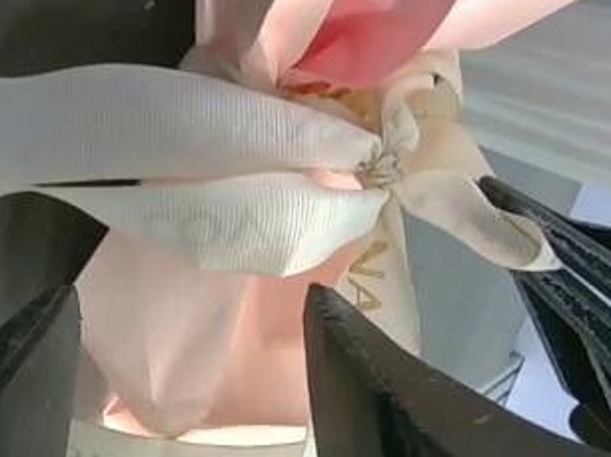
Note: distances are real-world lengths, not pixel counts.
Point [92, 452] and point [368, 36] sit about 11 cm from each other.
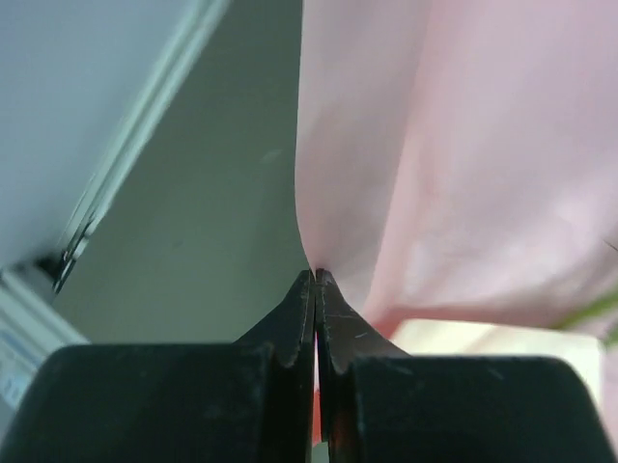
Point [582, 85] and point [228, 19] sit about 24 cm from each other.
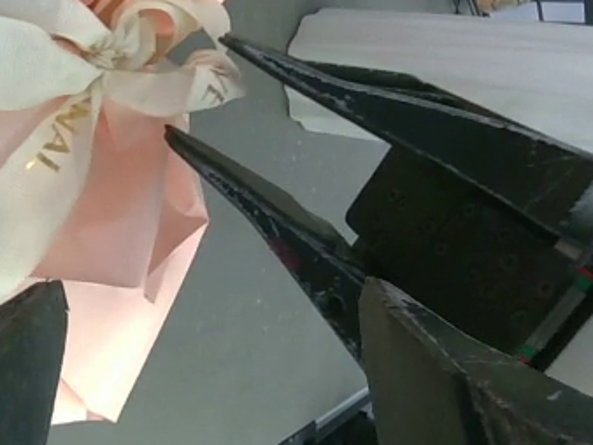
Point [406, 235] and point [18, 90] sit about 13 cm from each other.
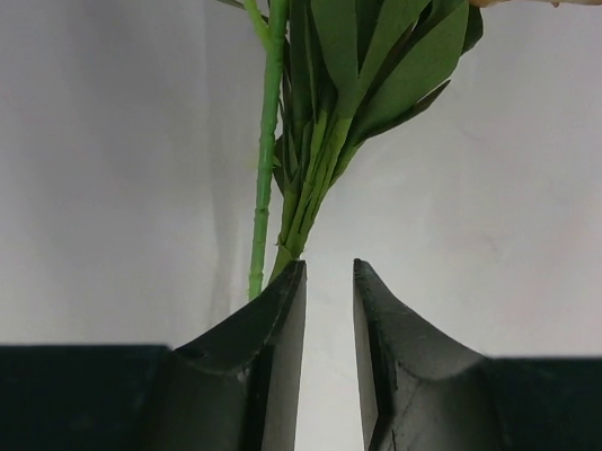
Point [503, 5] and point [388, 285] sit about 13 cm from each other.
